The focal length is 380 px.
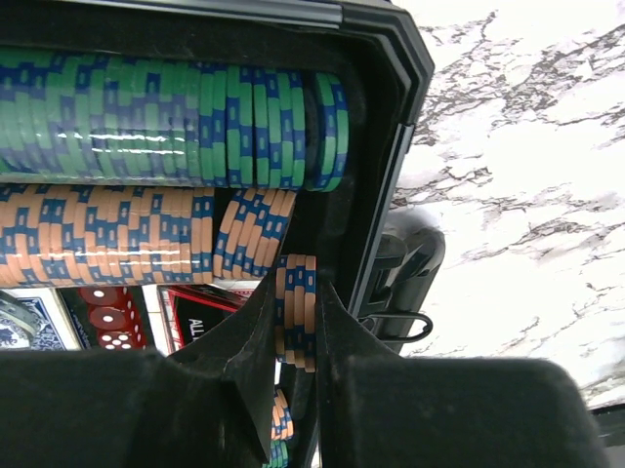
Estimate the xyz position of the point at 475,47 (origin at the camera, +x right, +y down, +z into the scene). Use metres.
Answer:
(0.062, -0.074, 0.146)

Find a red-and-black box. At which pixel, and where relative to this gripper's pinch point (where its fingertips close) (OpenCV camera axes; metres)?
(200, 317), offset (-0.045, 0.017, 0.023)

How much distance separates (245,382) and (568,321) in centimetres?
31.0

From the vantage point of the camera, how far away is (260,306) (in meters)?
0.11

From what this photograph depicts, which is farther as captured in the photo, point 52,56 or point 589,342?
point 589,342

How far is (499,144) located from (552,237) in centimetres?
8.5

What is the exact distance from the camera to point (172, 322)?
6.84 inches

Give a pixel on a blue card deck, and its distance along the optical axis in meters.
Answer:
(48,332), 0.176 meters

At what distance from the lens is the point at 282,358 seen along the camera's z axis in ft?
0.43

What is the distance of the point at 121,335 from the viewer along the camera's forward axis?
186 millimetres

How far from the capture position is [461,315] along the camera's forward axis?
0.26 metres

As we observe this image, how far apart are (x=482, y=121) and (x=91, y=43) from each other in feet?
0.49

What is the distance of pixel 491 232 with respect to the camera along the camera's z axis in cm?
21.5

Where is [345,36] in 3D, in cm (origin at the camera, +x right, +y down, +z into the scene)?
(0.8, -5.2, 9.8)

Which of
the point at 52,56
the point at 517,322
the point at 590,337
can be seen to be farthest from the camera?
the point at 590,337

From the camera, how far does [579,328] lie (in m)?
0.30

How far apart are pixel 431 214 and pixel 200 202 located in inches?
4.71

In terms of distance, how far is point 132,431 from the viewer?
3.4 cm

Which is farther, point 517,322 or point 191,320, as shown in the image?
point 517,322
